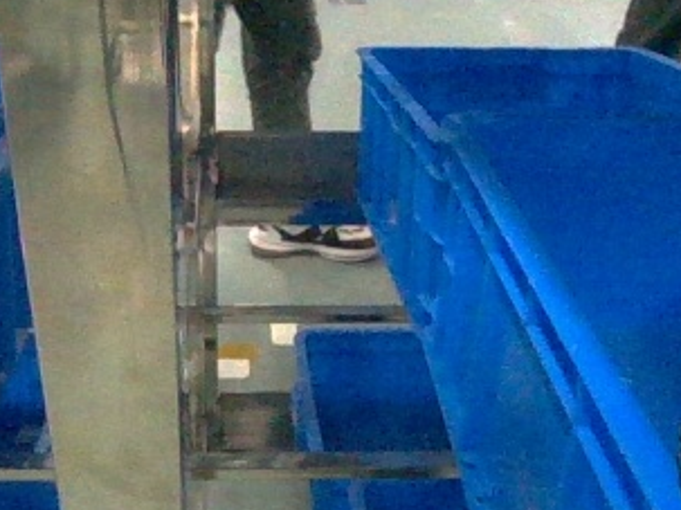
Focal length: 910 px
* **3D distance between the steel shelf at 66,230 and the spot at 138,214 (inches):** 0.7
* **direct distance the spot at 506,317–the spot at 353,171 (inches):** 24.1
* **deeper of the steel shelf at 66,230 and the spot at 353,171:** spot at 353,171
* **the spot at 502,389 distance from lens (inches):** 18.5
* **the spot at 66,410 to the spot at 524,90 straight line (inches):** 34.5
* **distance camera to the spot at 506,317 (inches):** 18.1
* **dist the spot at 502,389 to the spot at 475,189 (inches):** 4.7
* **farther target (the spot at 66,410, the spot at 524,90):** spot at 524,90
